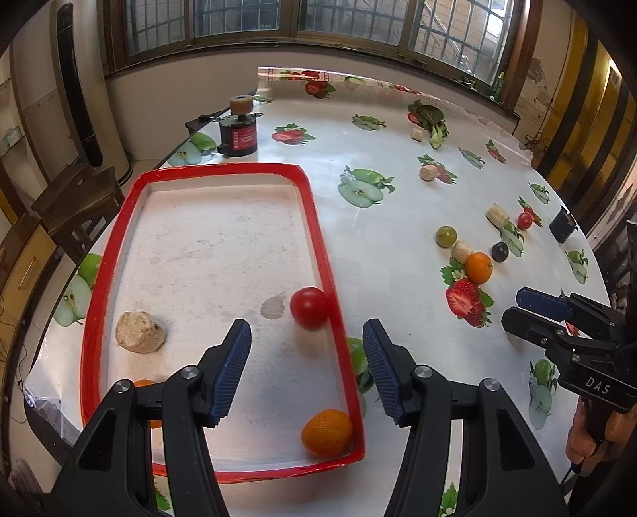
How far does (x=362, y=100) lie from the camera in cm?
50.9

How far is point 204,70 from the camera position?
1.04m

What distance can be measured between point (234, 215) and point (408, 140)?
397 mm

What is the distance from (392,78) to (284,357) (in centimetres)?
139.0

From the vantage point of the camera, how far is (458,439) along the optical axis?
0.459 feet

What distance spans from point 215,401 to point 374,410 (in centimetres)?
14.2

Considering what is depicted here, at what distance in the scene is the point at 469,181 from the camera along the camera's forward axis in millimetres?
377

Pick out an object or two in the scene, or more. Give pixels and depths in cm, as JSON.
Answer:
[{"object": "tray", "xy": [311, 207], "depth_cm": 24.7}]

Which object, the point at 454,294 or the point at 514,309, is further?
the point at 454,294

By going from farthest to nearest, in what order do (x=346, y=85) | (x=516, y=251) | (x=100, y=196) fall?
(x=100, y=196)
(x=346, y=85)
(x=516, y=251)

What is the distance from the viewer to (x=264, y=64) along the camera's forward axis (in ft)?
3.33

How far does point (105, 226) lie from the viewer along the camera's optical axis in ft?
0.73

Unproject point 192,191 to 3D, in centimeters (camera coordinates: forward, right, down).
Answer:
(27.0, -13.9, -8.6)

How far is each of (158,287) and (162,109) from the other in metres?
1.74

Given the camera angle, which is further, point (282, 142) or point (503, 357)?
point (282, 142)

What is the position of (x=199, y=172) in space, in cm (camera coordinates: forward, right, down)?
(26.1, -12.7, -10.6)

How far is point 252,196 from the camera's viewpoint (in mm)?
277

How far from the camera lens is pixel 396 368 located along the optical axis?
79mm
